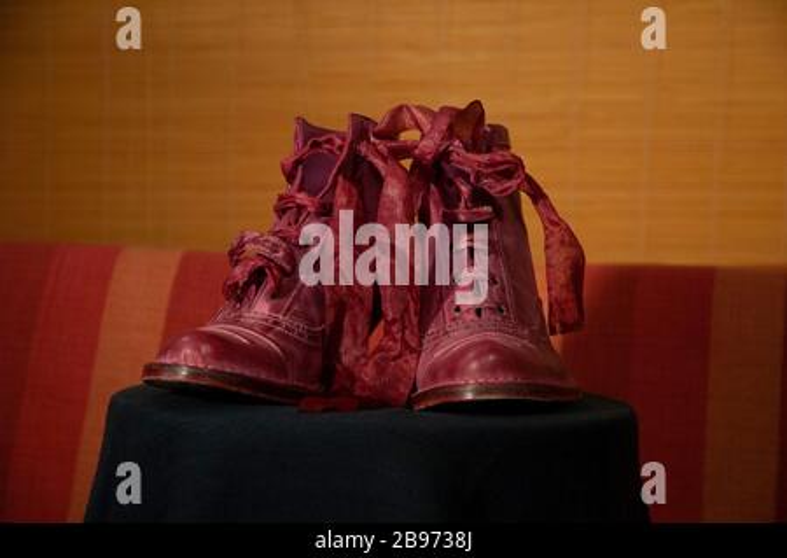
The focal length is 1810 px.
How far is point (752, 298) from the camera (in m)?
1.708
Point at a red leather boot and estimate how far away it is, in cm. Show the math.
Position in the image: (513, 298)
Edges: (474, 102), (506, 396)
Span in the image = √((506 − 474)² + (396 − 102)²) = 296 px
Real span ≈ 21.9 cm
Distance = focal length × real span ÷ span in the image = 1810 × 21.9 ÷ 296 = 133.9 cm
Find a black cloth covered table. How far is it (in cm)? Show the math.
Position in the image: (369, 460)
Edges: (102, 460), (637, 466)
Span in the image = √((637 − 102)² + (466 − 460)²) = 535 px
Real span ≈ 36.0 cm
Distance = focal length × real span ÷ span in the image = 1810 × 36.0 ÷ 535 = 121.8 cm
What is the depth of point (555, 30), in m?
1.869
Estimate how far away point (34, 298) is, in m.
1.920
